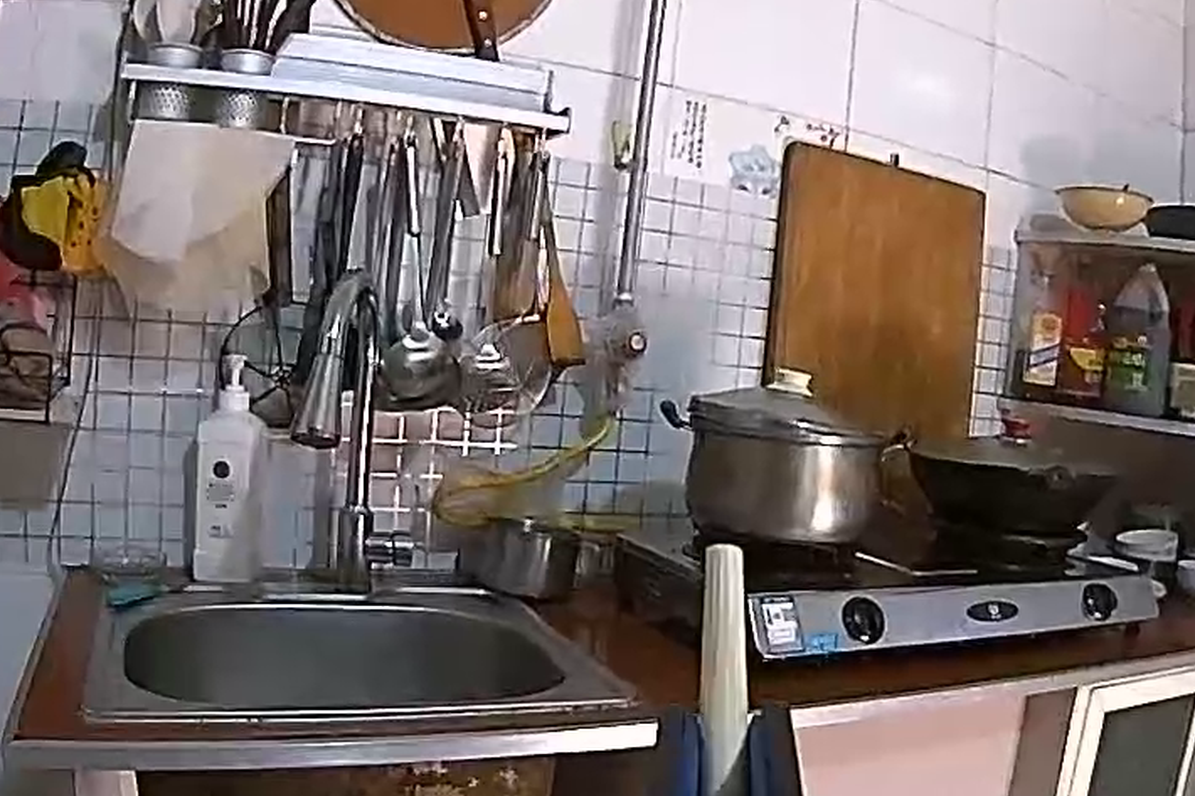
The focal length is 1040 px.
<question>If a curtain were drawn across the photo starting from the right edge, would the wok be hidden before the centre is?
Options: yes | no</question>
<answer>yes</answer>
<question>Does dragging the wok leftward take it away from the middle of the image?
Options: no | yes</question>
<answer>no</answer>
